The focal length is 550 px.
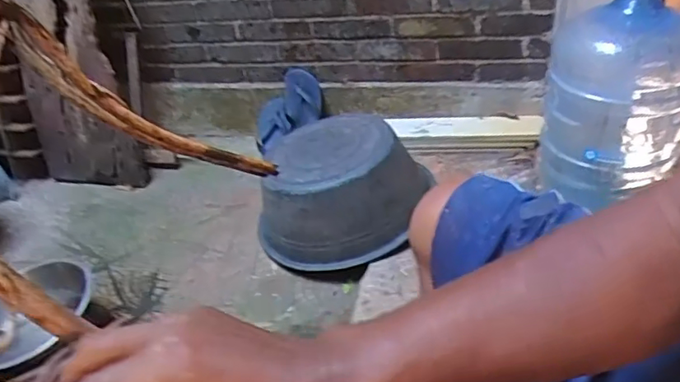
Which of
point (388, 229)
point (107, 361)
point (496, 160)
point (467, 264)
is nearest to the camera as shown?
point (107, 361)

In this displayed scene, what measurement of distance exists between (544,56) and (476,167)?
32.8 cm

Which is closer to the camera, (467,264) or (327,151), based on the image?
(467,264)

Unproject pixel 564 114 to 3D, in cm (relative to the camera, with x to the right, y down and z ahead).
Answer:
(42.8, -14.5, 105.5)

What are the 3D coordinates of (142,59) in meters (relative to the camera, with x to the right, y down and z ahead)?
(-0.603, -0.400, 1.677)

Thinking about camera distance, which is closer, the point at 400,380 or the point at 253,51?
the point at 400,380

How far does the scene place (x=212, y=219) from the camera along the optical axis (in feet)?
4.85

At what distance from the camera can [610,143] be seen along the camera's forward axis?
105.0 cm

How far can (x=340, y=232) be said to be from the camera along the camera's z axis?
3.927ft

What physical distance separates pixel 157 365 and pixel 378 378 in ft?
0.37

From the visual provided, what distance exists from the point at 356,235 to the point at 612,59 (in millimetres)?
594

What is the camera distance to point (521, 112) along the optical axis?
4.889ft

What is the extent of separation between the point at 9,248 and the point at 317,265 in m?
0.82

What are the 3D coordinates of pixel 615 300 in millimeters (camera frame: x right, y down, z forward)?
(151, 60, 304)

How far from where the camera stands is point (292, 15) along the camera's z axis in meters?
1.50

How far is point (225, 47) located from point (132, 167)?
43.2cm

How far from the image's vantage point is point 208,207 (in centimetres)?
151.1

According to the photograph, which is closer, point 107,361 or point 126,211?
point 107,361

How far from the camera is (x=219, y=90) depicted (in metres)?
1.67

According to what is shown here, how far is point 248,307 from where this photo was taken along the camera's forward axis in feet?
3.97

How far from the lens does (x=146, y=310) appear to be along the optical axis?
1.22 m

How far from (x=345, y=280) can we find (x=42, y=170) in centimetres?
102.1

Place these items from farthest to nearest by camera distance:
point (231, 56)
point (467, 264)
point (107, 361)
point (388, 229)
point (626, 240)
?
point (231, 56)
point (388, 229)
point (467, 264)
point (626, 240)
point (107, 361)
